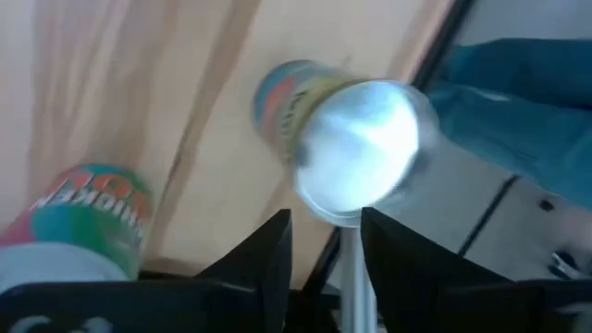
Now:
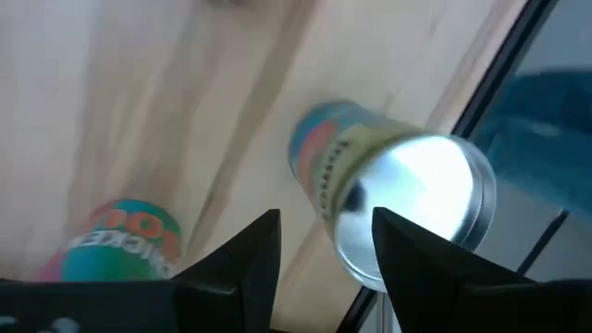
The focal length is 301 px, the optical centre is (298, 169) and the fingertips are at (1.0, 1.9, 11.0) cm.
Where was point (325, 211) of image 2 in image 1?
[288, 155]
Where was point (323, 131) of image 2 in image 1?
[283, 86]
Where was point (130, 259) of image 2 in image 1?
[101, 215]
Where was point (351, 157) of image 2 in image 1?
[306, 106]
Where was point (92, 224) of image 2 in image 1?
[57, 187]
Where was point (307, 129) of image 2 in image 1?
[269, 85]
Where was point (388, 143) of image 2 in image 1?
[337, 89]
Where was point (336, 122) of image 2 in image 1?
[294, 77]
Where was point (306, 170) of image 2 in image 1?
[269, 122]
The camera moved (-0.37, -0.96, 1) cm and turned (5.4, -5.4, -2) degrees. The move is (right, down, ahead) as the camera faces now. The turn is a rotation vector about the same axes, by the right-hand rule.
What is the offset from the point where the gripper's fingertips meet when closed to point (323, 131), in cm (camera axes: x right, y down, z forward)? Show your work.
Same point in image 1: (283, 86)
Lens distortion: small
Corrected for the turn = (283, 86) rotated by (-5.4, 5.4, 2) degrees = (314, 116)
Shift in y = 116 − 131 = -15 px
Pixels from centre = 116 − 169 = -53 px
Depth = (focal length × move down − pixels from centre × move ahead) ÷ shift = (301 × (-0.96) − (-53) × 1) ÷ (-15) = (-288.96 − (-53)) ÷ (-15) = -235.96 ÷ (-15) = 15.7 cm
Right of the camera = (x − centre x) × depth ÷ focal length = (323 − 298) × 15.7 ÷ 301 = 1.3 cm
Down from the camera = (y − centre y) × depth ÷ focal length = (131 − 169) × 15.7 ÷ 301 = -2.0 cm
From the fingertips = (right, down, depth) − fingertips = (1.3, -2.0, 15.7) − (1.0, 1.9, 11.0) = (0.3, -3.9, 4.7) cm
Between the fingers? no
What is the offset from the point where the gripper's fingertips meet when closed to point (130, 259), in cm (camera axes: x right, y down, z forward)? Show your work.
Same point in image 1: (101, 215)
Lens distortion: small
Corrected for the turn = (101, 215) rotated by (-5.4, 5.4, 2) degrees = (134, 235)
Shift in y = 235 − 259 = -24 px
Pixels from centre = 235 − 169 = 66 px
Depth = (focal length × move down − pixels from centre × move ahead) ÷ shift = (301 × (-0.96) − 66 × 1) ÷ (-24) = (-288.96 − 66) ÷ (-24) = -354.96 ÷ (-24) = 14.8 cm
Right of the camera ≈ -8.4 cm
Down from the camera ≈ 4.5 cm
From the fingertips = (right, down, depth) − fingertips = (-8.4, 4.5, 14.8) − (1.0, 1.9, 11.0) = (-9.4, 2.6, 3.8) cm
Between the fingers? no
